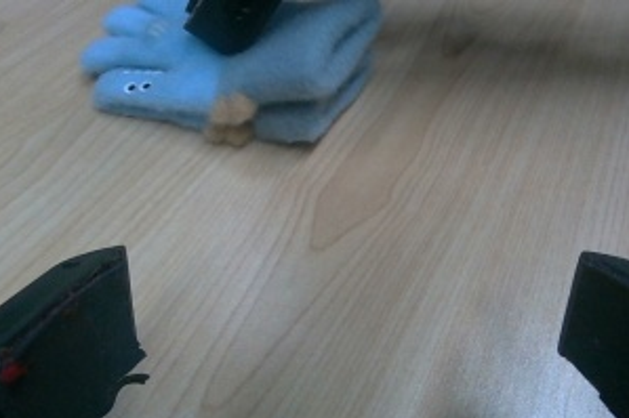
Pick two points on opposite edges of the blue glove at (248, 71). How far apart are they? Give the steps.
Real size ≈ 12.7 cm
Edge pixels: (87, 71), (367, 71)
Apparent size = 367 - 87 = 280 px
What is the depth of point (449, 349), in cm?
12.7
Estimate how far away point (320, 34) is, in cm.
16.2
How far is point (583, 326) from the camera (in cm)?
8.6
